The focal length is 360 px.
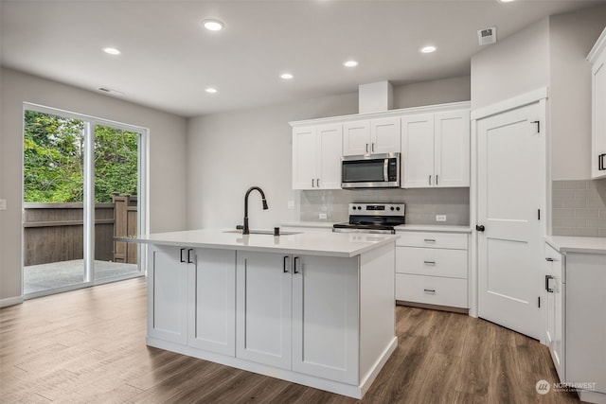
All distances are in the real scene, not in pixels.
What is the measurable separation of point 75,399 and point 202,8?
9.08ft

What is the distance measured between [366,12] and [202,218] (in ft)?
14.7

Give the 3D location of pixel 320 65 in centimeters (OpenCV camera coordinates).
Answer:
(19, -150, 398)

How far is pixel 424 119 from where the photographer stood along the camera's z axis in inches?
162

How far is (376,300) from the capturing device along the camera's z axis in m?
2.38

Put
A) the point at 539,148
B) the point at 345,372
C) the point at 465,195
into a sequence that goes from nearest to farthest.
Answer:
the point at 345,372 < the point at 539,148 < the point at 465,195

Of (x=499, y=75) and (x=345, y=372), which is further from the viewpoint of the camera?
(x=499, y=75)

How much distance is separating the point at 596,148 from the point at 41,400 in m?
3.97

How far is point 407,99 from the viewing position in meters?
4.66

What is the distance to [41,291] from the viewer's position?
4359mm

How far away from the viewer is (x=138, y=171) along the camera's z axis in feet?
18.6

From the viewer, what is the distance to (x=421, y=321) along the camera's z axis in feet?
11.5

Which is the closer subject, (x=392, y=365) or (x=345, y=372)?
(x=345, y=372)

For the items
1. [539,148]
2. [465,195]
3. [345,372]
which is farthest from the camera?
[465,195]

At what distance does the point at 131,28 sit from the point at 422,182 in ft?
10.8

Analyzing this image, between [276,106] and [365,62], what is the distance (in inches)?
79.7

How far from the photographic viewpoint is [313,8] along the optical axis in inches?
110

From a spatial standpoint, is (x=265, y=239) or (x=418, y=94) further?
(x=418, y=94)

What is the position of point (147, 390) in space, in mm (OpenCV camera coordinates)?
(-931, 1127, 2164)

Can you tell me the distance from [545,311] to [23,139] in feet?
18.1

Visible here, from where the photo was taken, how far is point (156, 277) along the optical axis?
2762mm

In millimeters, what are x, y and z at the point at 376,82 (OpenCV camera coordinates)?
(916, -1489, 4516)

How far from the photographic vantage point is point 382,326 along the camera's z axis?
8.25 ft
